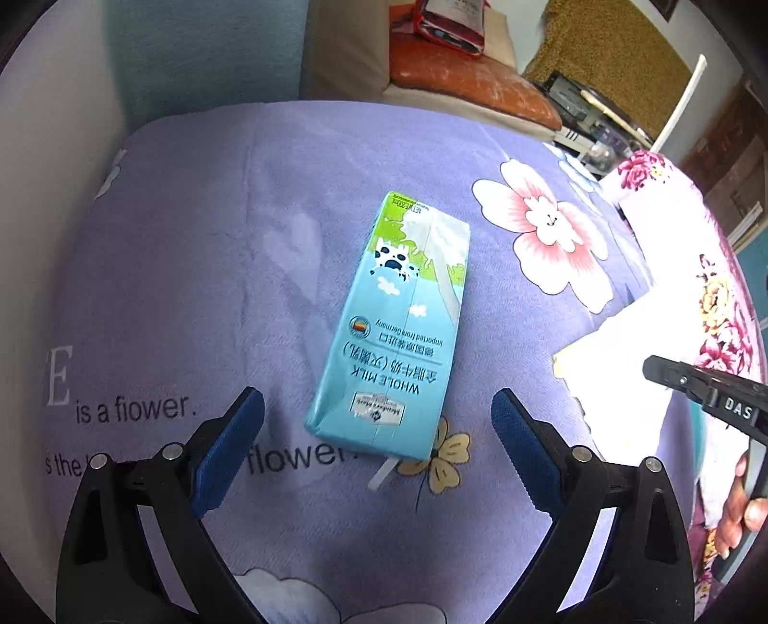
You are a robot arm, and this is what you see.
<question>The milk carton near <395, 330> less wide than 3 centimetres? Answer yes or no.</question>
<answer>No</answer>
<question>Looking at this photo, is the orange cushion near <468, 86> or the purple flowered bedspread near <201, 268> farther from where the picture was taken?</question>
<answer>The orange cushion, I'd say.</answer>
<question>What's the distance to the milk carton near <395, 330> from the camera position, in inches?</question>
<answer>Maybe 4.6 inches.</answer>
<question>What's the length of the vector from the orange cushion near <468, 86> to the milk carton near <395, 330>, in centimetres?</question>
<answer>Straight line: 86.0 centimetres.</answer>
